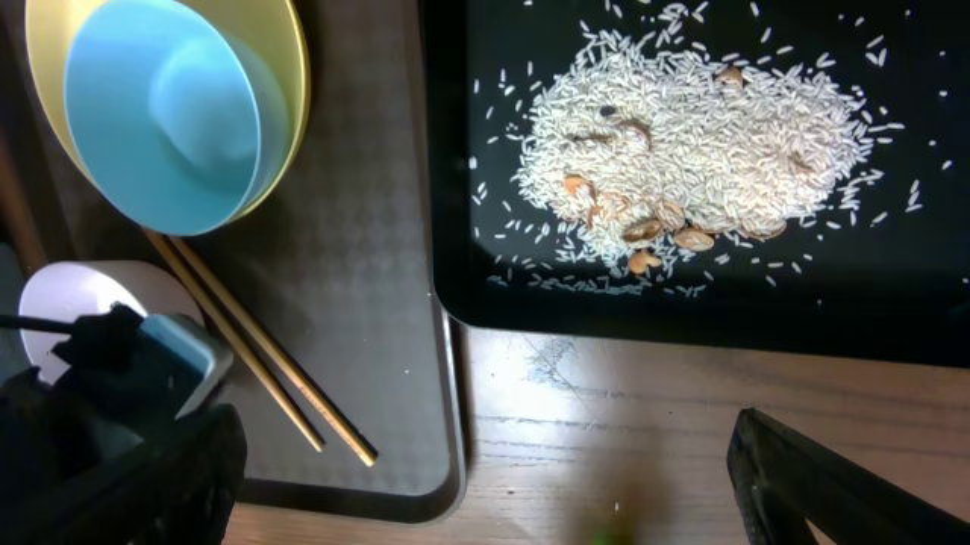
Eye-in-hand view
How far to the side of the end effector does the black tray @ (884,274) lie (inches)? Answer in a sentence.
The lateral shift required before the jaws line up with the black tray @ (884,274) is 7.7 inches right.
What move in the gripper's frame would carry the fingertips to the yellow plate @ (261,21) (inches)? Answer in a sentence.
Measured from the fingertips in the tool frame, the yellow plate @ (261,21) lies 4.7 inches left, 3.3 inches up and 8.7 inches forward.
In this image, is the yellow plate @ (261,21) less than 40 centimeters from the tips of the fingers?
yep
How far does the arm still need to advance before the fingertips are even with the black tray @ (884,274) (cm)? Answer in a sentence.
For the fingertips to be even with the black tray @ (884,274), the arm must advance 14.6 centimeters.
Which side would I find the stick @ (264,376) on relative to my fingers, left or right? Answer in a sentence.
The stick @ (264,376) is positioned to the gripper's left.
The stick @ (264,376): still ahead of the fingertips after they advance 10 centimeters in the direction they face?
yep
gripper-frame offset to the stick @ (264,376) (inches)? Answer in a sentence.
The hand-frame displacement from the fingertips to the stick @ (264,376) is 6.0 inches left, 5.5 inches down and 8.2 inches forward.
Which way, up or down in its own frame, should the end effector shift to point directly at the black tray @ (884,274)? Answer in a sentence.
In the gripper frame, the vertical direction toward the black tray @ (884,274) is down.
